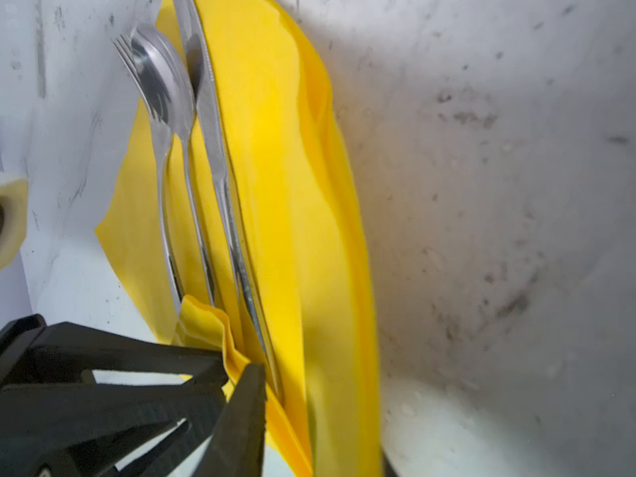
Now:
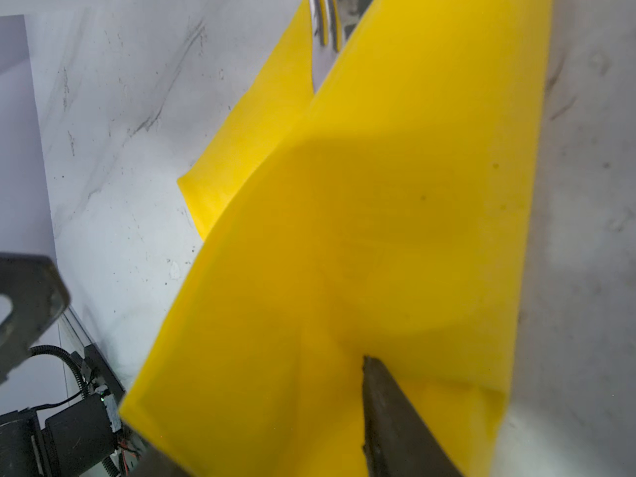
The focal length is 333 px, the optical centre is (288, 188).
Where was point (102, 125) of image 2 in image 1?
[53, 198]
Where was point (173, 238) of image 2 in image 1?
[107, 280]
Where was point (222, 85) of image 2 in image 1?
[114, 153]
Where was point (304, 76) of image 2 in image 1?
[149, 140]
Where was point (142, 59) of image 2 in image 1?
[70, 142]
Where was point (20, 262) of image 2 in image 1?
moved
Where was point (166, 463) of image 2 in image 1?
on the gripper
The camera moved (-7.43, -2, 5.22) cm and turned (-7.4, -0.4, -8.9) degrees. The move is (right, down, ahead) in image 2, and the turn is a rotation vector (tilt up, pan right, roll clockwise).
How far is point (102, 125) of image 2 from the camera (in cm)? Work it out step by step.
Same point in image 1: (53, 198)
Lens distortion: small
Without the rotation = (53, 198) rotated by (7.4, 0.4, 8.9) degrees = (58, 118)
Disparity in x = 58 − 102 = -44 px
Pixels from centre = 58 − 288 = -230 px
Depth = (focal length × move right − pixels from centre × move ahead) / disparity = (333 × (-7.43) − (-230) × 5.22) / (-44) = (-2474.19 − (-1200.6)) / (-44) = -1273.59 / (-44) = 28.9 cm
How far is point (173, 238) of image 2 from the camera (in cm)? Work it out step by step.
Same point in image 1: (107, 280)
Lens distortion: small
Without the rotation = (107, 280) rotated by (7.4, 0.4, 8.9) degrees = (105, 207)
Disparity in x = 105 − 173 = -68 px
Pixels from centre = 105 − 288 = -183 px
Depth = (focal length × move right − pixels from centre × move ahead) / disparity = (333 × (-7.43) − (-183) × 5.22) / (-68) = (-2474.19 − (-955.26)) / (-68) = -1518.93 / (-68) = 22.3 cm
